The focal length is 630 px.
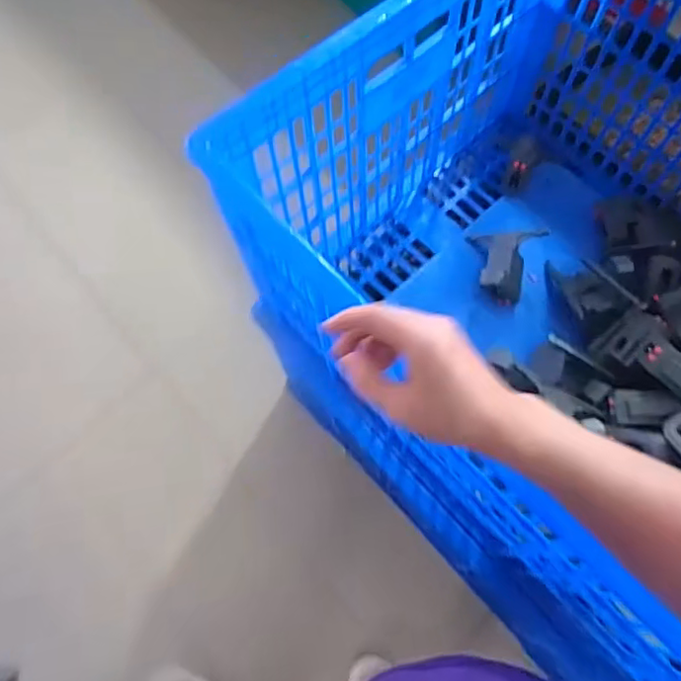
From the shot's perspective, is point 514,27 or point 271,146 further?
point 514,27

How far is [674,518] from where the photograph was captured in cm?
35.7

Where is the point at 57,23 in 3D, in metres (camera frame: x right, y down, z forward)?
(-0.939, -1.074, 2.000)

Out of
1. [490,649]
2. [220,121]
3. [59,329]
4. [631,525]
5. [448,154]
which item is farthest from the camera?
[59,329]

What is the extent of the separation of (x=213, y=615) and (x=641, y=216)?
1.070 metres

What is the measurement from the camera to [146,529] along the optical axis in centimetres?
134.6

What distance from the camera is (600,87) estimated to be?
2.994ft

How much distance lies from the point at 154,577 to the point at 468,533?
2.342ft

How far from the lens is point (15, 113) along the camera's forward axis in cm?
185.5

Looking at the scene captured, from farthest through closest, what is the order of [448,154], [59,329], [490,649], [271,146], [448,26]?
1. [59,329]
2. [490,649]
3. [448,154]
4. [448,26]
5. [271,146]

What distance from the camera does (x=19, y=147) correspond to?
70.68 inches

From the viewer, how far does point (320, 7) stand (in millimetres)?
1923

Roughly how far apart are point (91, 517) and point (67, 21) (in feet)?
5.249

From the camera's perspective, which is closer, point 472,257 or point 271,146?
point 271,146

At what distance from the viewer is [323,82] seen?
0.649 m

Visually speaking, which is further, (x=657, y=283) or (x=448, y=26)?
(x=657, y=283)

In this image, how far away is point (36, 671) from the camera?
127.7 centimetres

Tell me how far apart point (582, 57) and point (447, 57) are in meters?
0.262

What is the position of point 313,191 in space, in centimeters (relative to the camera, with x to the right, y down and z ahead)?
(-3.3, -20.5, 80.9)

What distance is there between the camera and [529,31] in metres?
0.916

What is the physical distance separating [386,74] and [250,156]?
21.0cm

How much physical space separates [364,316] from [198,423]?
3.436 ft

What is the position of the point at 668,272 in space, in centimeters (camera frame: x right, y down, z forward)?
(48.8, -10.8, 89.2)
